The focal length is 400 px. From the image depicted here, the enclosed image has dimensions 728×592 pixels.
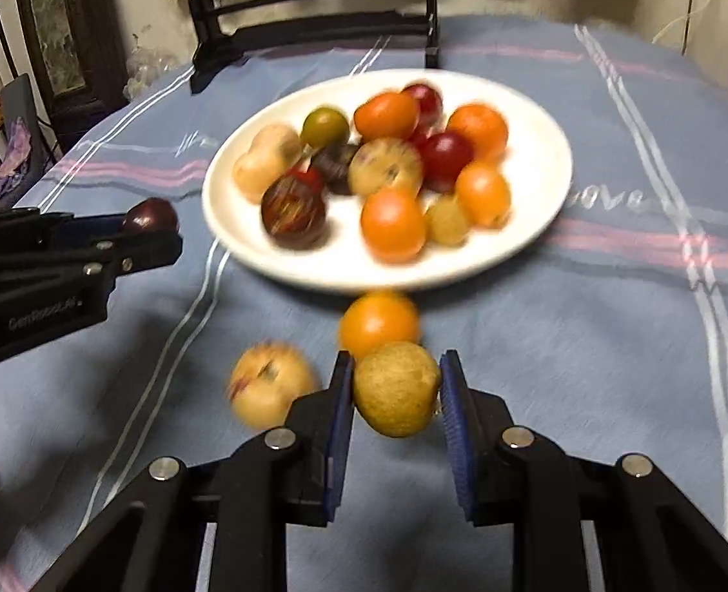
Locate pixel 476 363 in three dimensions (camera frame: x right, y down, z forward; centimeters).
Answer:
(5.3, 3.3, 18.2)

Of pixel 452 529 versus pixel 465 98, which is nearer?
pixel 452 529

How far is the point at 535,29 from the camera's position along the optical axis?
455 mm

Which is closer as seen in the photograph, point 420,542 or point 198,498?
point 198,498

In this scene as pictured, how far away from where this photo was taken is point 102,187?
1.109ft

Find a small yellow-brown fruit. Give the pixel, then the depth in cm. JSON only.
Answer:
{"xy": [396, 388], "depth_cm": 10.3}

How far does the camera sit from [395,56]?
0.457 metres

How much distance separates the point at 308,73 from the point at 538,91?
0.277 m

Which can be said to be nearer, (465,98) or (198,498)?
(198,498)

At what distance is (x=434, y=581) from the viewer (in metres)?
0.124

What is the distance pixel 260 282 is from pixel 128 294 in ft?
0.348

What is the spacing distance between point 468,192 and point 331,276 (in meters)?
0.094

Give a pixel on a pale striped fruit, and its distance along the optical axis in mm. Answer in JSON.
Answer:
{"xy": [272, 385], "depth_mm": 163}

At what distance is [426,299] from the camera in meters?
0.209

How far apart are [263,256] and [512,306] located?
139 mm

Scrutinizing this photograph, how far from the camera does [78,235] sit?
14.9 cm

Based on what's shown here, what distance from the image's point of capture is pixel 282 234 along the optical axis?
0.223 meters

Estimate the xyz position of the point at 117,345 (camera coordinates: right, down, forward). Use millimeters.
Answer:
(-160, 35, 219)

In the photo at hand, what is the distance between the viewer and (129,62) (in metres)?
1.187
